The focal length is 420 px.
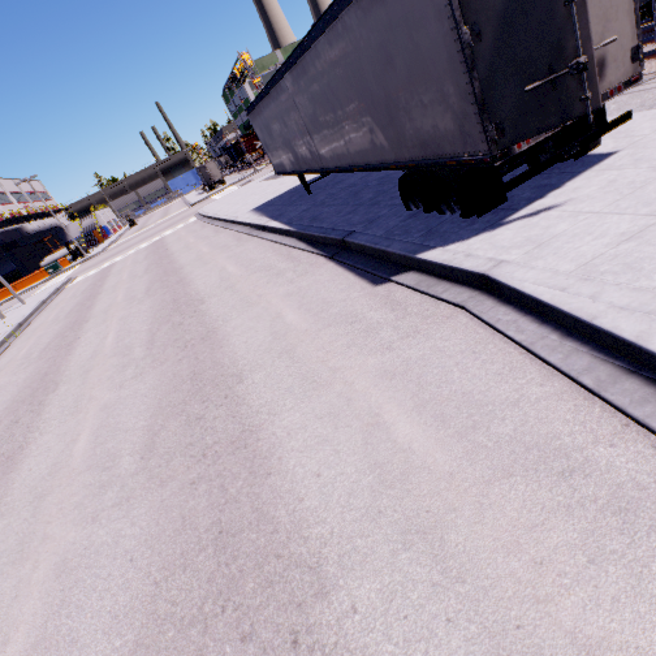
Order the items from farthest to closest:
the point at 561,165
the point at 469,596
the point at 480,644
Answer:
the point at 561,165 → the point at 469,596 → the point at 480,644

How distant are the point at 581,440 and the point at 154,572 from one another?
3.63 meters

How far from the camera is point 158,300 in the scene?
528 inches

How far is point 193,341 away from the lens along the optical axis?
847 cm

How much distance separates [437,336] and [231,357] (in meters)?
3.63

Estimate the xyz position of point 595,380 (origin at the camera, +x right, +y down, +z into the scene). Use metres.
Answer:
(2.07, 0.41, 3.07)

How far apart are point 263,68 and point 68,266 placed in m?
49.7

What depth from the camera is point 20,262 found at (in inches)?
2310

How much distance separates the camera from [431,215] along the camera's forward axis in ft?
24.7

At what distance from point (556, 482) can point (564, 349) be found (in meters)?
1.31

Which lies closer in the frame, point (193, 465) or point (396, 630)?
point (396, 630)

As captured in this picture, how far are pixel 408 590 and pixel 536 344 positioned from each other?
2.35 metres

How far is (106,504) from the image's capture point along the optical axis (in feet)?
16.3

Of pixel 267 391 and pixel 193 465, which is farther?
pixel 267 391

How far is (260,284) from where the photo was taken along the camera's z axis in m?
9.75

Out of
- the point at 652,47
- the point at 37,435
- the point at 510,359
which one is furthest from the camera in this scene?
the point at 652,47

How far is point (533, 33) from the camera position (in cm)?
456

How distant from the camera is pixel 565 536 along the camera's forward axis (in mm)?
2353

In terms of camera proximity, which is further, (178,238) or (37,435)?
(178,238)

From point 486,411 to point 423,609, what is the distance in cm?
158

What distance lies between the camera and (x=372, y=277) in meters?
7.03

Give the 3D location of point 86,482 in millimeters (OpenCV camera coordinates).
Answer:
(-3085, 1982, 5639)

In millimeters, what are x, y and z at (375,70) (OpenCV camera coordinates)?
(791, -4211, 6734)
